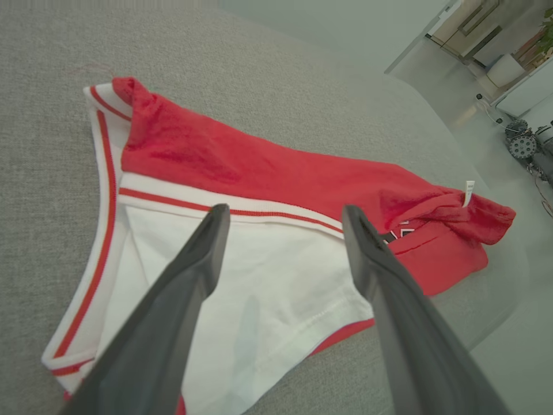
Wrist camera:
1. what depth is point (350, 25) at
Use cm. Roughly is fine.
about 70 centimeters
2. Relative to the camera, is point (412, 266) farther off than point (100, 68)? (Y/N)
Y
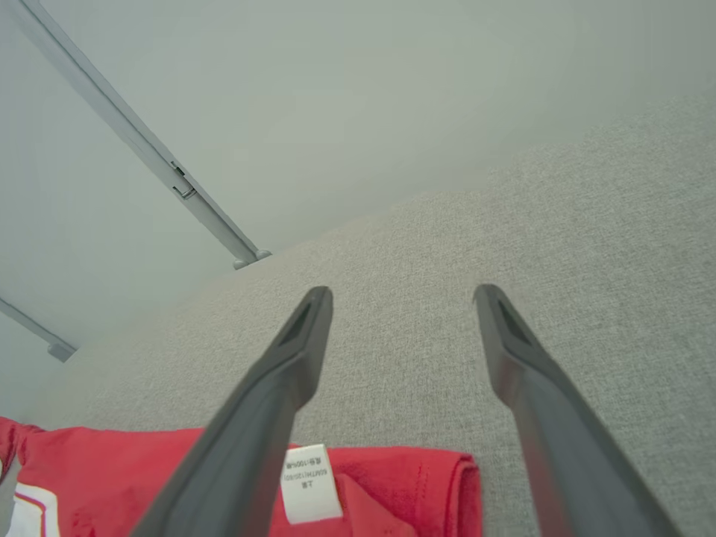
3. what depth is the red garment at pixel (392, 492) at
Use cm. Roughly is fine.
about 16 centimeters
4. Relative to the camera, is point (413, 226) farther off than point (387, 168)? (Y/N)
N
